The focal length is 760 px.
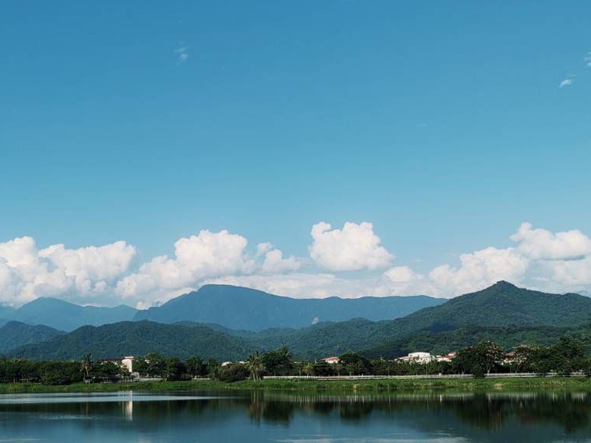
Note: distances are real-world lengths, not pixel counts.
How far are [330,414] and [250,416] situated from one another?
21.7 ft

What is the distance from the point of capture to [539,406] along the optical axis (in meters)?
63.4

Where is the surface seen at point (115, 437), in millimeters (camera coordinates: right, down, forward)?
(-10236, 12301, 41555)

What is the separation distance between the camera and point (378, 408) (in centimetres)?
6369

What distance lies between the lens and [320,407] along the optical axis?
66273 mm

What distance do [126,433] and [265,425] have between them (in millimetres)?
9514

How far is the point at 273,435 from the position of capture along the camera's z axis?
4238 centimetres

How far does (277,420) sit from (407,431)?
12084 mm

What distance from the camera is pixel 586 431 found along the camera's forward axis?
43.6 m

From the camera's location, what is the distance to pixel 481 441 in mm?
38592

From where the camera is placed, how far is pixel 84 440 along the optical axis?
3986 cm

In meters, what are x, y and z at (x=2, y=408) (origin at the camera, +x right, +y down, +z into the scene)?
(-26.83, 17.19, 66.41)

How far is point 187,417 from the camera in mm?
55589

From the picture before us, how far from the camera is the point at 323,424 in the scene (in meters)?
50.0

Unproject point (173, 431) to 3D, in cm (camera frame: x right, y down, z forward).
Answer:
(-744, 1287, 4506)

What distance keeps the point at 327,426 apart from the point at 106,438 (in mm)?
14598
